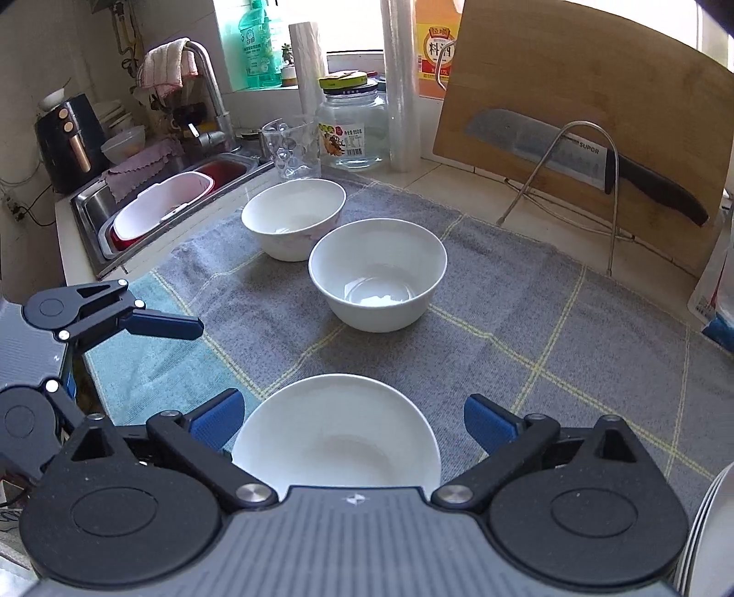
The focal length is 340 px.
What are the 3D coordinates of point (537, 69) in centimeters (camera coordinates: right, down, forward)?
(19.7, -27.0, 26.1)

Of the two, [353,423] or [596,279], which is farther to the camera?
[596,279]

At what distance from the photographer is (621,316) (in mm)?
257

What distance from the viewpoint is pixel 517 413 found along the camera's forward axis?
216mm

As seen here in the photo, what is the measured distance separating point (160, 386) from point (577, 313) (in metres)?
0.375

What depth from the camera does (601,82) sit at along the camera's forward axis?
222mm

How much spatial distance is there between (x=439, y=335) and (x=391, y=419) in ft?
0.408

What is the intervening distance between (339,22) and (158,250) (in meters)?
0.615

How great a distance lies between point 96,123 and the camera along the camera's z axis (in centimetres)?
74.4

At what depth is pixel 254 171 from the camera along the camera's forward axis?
518 millimetres

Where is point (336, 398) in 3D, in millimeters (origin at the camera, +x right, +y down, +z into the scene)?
(-9, 40, 172)

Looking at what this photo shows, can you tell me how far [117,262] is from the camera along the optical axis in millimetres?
403

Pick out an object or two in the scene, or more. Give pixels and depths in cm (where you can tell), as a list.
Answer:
- knife [642, 179]
- sink [152, 207]: 58.7 cm
- glass jar [351, 129]
- wooden cutting board [587, 106]: 24.3 cm
- tumbler [291, 147]: 40.8 cm

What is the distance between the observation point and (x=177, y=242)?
0.417m

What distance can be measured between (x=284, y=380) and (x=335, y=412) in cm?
9.5

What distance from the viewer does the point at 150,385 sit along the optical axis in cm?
26.3

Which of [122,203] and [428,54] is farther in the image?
[122,203]

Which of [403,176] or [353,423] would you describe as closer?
[353,423]
